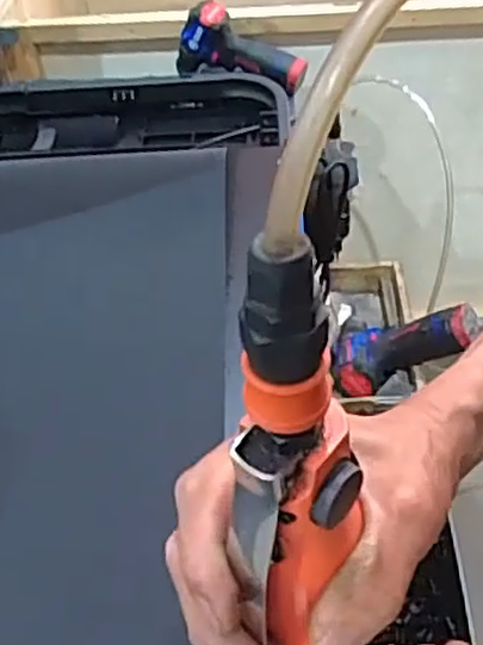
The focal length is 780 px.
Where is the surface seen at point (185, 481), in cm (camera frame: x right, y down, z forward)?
(-2.0, 5.6, 28.6)

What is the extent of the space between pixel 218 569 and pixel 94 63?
1.197 m

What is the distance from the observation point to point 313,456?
244mm

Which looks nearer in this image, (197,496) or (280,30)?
(197,496)

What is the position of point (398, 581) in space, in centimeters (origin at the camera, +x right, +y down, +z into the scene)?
(5.4, 8.8, 27.5)

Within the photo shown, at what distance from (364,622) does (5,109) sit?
2.801 feet

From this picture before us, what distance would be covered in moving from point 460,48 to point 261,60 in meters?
0.347

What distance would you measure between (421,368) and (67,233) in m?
0.491

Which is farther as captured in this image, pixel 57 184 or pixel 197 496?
pixel 57 184

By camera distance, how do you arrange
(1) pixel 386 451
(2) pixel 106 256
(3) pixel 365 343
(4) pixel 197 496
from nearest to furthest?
(4) pixel 197 496 → (1) pixel 386 451 → (2) pixel 106 256 → (3) pixel 365 343

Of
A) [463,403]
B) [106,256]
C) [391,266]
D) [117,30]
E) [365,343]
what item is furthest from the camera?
[117,30]

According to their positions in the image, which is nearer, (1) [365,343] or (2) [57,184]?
(2) [57,184]

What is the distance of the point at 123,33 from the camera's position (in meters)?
1.269

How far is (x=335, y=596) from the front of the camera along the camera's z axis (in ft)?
0.899

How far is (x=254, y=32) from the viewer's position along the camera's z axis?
1242 millimetres

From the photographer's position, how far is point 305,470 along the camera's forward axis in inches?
9.58

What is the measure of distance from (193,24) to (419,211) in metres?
0.596

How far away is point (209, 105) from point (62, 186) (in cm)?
24.4

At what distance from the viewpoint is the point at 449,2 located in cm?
122.6

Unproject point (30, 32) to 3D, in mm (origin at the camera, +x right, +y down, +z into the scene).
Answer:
(-343, -473, 1259)

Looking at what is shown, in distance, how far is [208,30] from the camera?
115.6cm

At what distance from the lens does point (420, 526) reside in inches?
11.29

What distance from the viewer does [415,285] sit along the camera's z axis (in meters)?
1.625
